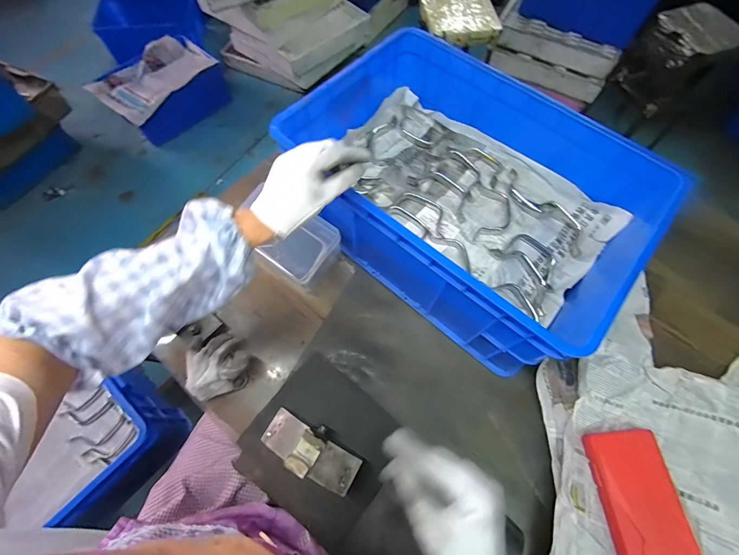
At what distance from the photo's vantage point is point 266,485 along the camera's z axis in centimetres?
49.1

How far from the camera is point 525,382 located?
0.54 m

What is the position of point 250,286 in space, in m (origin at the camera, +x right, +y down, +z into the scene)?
(-0.219, 0.017, 0.607)

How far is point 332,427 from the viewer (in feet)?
1.69

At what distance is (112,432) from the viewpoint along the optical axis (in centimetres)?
69.7

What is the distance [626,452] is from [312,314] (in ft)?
1.74

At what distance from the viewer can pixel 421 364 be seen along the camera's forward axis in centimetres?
58.8

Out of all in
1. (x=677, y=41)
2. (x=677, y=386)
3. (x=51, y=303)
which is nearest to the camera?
(x=51, y=303)

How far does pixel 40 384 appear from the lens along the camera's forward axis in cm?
30.2

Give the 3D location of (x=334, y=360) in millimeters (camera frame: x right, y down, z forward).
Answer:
(-60, 139, 556)

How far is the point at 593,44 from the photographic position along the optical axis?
5.147 feet

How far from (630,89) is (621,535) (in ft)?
6.32

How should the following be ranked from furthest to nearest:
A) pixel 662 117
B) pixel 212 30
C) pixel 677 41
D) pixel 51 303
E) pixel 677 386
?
pixel 212 30, pixel 662 117, pixel 677 41, pixel 677 386, pixel 51 303

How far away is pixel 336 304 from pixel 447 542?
41.3 cm

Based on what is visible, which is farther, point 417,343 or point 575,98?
point 575,98

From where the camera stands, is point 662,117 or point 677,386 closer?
point 677,386

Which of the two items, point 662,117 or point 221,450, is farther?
point 662,117

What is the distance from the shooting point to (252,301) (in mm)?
598

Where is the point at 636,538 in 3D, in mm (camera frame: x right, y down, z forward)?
(366, 358, 454)

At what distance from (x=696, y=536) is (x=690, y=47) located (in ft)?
5.61

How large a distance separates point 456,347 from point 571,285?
214 millimetres

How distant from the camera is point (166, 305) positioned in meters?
0.34

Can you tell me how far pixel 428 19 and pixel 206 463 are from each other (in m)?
1.71
